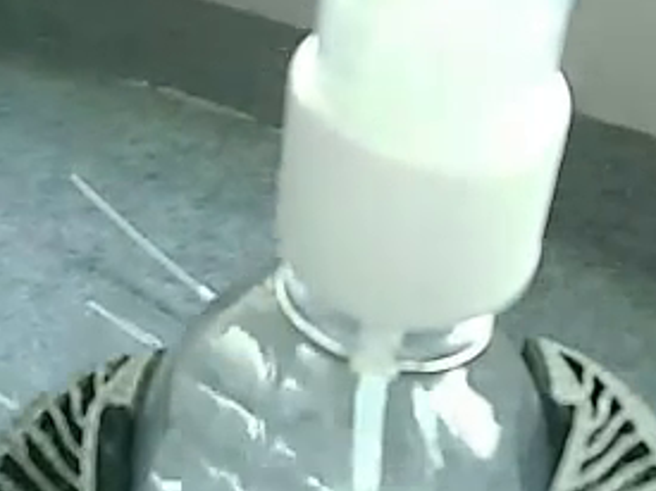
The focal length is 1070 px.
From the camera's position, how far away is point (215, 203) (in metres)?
0.470

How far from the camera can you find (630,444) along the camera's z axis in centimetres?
10.1

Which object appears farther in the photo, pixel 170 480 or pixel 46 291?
pixel 46 291

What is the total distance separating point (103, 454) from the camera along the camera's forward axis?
103 millimetres

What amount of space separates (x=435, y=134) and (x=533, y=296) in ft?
1.154

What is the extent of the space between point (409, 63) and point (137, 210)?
0.405m

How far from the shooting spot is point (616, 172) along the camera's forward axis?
0.481 m

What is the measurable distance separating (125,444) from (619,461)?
0.047m

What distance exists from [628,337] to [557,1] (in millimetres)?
346

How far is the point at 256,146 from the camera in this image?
50.5 centimetres

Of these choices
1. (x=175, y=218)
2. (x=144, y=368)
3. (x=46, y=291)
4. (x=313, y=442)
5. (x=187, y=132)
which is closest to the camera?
(x=313, y=442)

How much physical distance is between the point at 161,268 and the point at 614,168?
20.7 cm

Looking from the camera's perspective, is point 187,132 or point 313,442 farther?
point 187,132

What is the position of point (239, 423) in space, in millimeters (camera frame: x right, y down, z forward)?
(-8, 16, 99)

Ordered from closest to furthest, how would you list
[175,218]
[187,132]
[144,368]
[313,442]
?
1. [313,442]
2. [144,368]
3. [175,218]
4. [187,132]

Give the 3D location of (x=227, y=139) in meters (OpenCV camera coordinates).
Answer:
(-0.048, -0.051, 0.511)

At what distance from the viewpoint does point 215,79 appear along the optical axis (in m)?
0.556

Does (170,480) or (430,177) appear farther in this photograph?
(170,480)

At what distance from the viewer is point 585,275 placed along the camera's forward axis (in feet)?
1.403

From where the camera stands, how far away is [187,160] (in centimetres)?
49.7

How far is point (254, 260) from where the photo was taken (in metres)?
0.438

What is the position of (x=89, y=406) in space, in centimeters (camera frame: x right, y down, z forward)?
(-2.3, 1.6, 10.7)

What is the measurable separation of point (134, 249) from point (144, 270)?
0.016m
